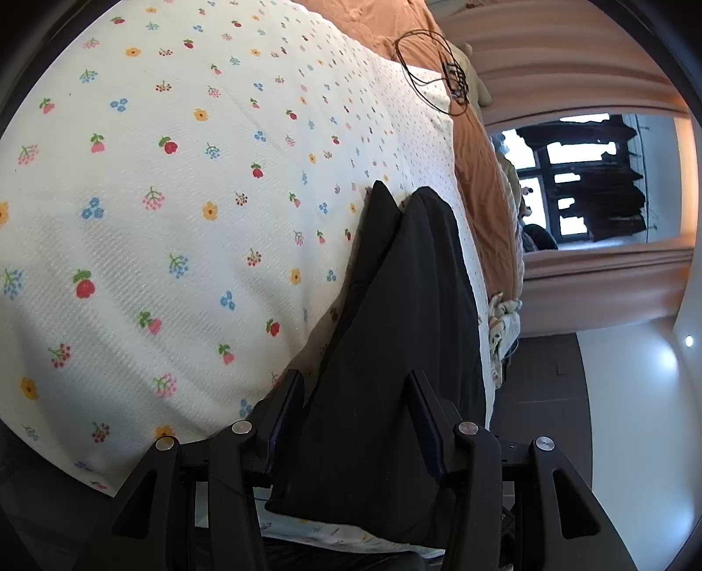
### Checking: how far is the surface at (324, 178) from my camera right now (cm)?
Approx. 14.7 cm.

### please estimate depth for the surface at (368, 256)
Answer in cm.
Approx. 17.2 cm.

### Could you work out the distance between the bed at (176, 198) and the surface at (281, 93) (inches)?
Approx. 4.0 in.

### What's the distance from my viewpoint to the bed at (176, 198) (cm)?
Approx. 7.0 cm.

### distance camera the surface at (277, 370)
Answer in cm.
Approx. 10.4 cm.

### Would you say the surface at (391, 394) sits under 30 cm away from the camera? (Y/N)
Y.

